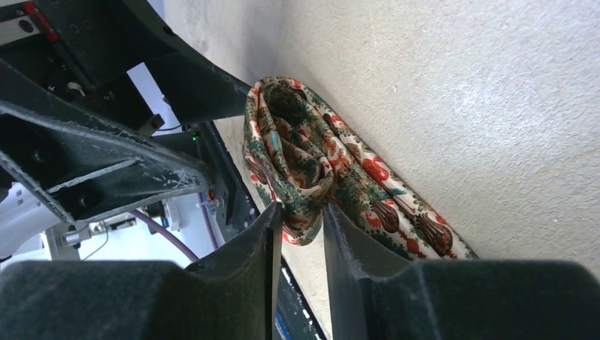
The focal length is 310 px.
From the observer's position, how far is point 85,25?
0.18 m

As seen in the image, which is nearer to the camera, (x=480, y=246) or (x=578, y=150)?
(x=578, y=150)

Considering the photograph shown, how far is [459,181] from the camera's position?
10.7cm

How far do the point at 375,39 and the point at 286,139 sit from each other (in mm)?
64

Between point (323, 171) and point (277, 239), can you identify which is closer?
point (277, 239)

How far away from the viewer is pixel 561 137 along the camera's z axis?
0.08 meters

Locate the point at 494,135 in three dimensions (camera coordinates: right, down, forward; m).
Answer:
(0.058, -0.012, 0.094)

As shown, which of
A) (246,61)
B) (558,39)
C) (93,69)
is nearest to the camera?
(558,39)

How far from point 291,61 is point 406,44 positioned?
88 millimetres

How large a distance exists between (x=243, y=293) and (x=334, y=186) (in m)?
0.10

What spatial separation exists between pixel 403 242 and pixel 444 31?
0.08m

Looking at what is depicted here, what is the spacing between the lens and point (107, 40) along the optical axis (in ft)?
0.62

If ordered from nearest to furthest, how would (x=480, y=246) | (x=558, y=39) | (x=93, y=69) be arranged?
(x=558, y=39) < (x=480, y=246) < (x=93, y=69)

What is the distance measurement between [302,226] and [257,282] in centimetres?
6.8

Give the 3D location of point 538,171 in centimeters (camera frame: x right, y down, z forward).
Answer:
(6.6, -0.1, 8.6)

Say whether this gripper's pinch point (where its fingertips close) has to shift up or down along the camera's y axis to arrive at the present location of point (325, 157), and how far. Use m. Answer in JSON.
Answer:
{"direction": "up", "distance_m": 0.024}

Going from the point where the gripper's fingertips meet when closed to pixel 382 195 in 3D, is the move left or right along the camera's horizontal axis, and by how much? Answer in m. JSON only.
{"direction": "right", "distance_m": 0.034}

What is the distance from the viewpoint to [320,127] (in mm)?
160

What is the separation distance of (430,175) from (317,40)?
9.3 centimetres

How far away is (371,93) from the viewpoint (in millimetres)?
135

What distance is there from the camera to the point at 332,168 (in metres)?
0.15

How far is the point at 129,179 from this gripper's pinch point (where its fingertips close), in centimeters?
8.7

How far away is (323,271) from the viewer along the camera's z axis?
20.9 centimetres

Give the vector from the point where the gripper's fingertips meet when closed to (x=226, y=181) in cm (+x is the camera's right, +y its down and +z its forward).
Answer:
(-8.7, -0.8, 19.4)

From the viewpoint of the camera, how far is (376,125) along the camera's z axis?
5.40 inches

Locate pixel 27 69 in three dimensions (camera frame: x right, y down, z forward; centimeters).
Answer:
(-14.8, -5.6, 16.1)

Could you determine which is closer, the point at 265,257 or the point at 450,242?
the point at 265,257
